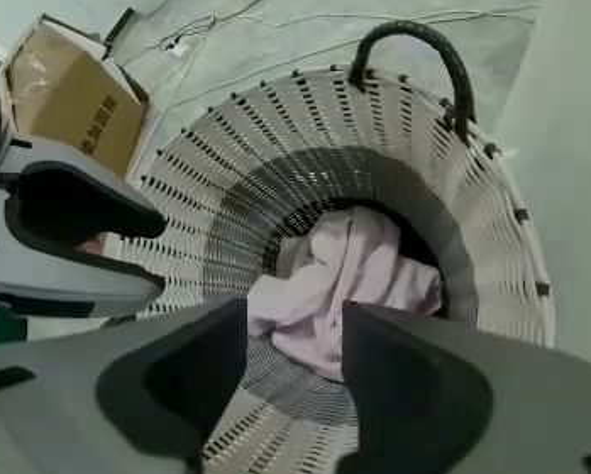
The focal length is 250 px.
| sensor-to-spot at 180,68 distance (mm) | 1043 |
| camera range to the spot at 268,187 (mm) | 421 |
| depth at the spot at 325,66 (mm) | 208 |
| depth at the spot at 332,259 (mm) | 385 |
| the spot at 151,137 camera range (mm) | 970 |
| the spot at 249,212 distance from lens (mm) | 449 |
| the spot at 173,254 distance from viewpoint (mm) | 356 |
